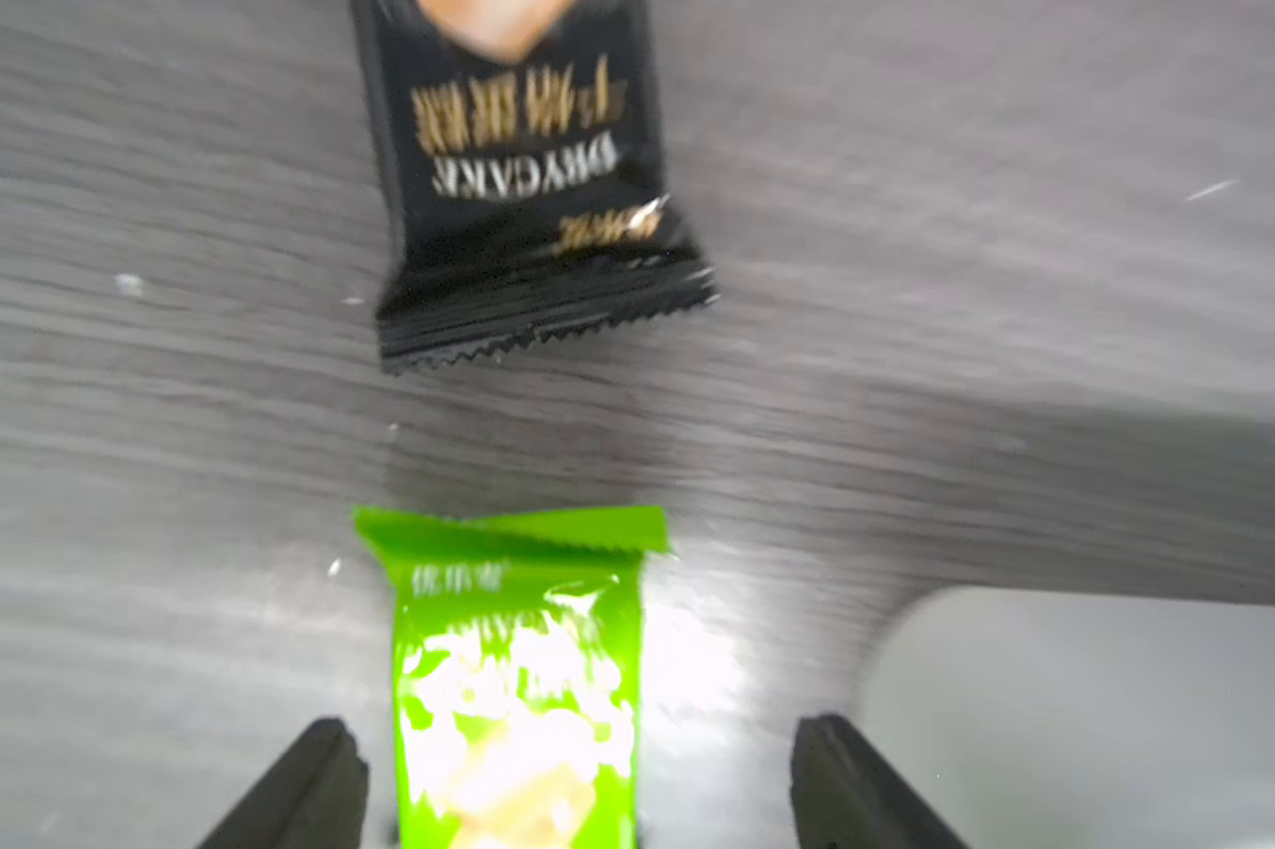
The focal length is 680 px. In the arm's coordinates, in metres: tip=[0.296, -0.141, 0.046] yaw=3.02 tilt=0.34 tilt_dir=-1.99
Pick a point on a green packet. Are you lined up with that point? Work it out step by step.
Green packet: pixel (518, 716)
Where the gripper would land: (542, 668)
Error right in the image: about -0.004 m
Error up in the image: about -0.009 m
Image right, in the arm's axes = (cos(yaw), sin(yaw)) = (cos(3.02), sin(3.02)) = (-0.993, 0.121)
Image up, in the arm's axes = (-sin(yaw), cos(yaw)) = (-0.121, -0.993)
Move = error right * image right + error up * image up = -0.004 * (-0.993, 0.121) + (-0.009) * (-0.121, -0.993) = (0.005, 0.008) m
New position = tip + move = (0.296, -0.141) + (0.005, 0.008) = (0.301, -0.133) m
Distance to move = sqrt(0.005^2 + 0.008^2) = 0.009 m
Lined up (within 0.02 m)? 0.009 < 0.02, so yes
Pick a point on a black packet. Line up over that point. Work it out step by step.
Black packet: pixel (513, 79)
Where the gripper would land: (542, 668)
Error right in the image: about -0.004 m
Error up in the image: about 0.091 m
Image right, in the arm's axes = (cos(yaw), sin(yaw)) = (cos(3.02), sin(3.02)) = (-0.993, 0.121)
Image up, in the arm's axes = (-sin(yaw), cos(yaw)) = (-0.121, -0.993)
Move = error right * image right + error up * image up = -0.004 * (-0.993, 0.121) + 0.091 * (-0.121, -0.993) = (-0.007, -0.091) m
New position = tip + move = (0.296, -0.141) + (-0.007, -0.091) = (0.289, -0.232) m
Distance to move = sqrt((-0.007)^2 + (-0.091)^2) = 0.091 m
Already lined up (within 0.02 m)? 0.091 >= 0.02, so no
